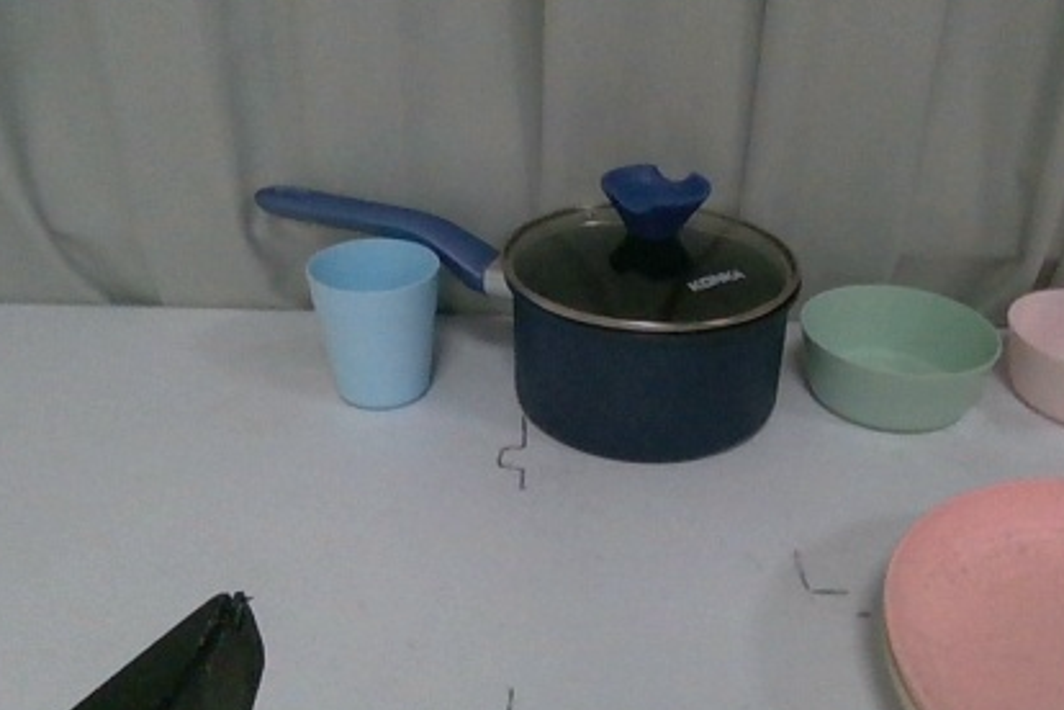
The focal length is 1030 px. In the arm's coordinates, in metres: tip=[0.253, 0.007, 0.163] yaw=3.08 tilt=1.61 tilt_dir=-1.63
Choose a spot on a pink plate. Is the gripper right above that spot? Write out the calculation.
Pink plate: pixel (1052, 631)
Going straight down, the gripper lands: below the image
Error right in the image ≈ 0.216 m
Error up in the image ≈ 0.269 m
Image right, in the arm's axes = (cos(yaw), sin(yaw)) = (cos(3.08), sin(3.08)) = (-0.998, 0.062)
Image up, in the arm's axes = (-sin(yaw), cos(yaw)) = (-0.062, -0.998)
Move = error right · image right + error up · image up = 0.216 · (-0.998, 0.062) + 0.269 · (-0.062, -0.998) = (-0.232, -0.255) m
New position = tip + move = (0.253, 0.007) + (-0.232, -0.255) = (0.021, -0.248) m
Distance to move = √((-0.232)² + (-0.255)²) = 0.345 m
Lined up (within 0.02 m)? 0.345 ≥ 0.02, so no
